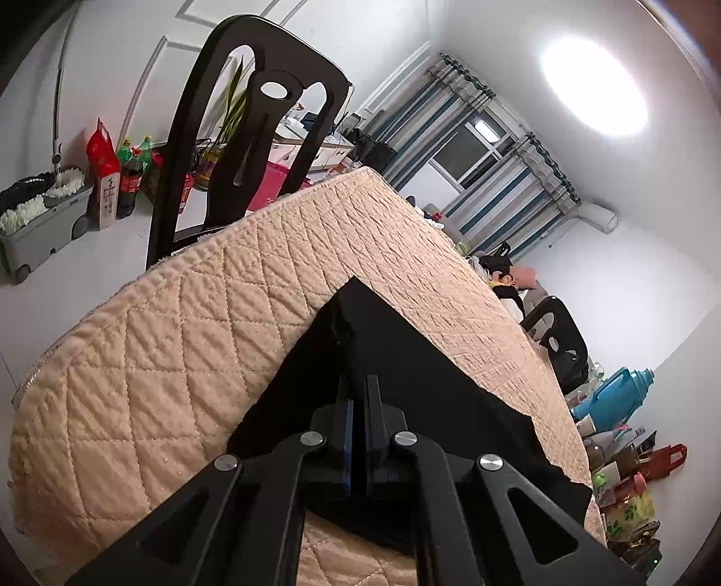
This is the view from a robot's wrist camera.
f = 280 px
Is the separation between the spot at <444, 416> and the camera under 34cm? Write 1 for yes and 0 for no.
1
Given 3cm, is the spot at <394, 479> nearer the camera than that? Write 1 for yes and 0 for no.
0
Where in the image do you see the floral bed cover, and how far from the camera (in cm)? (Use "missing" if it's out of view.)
missing
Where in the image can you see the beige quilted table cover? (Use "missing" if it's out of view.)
<180, 338>
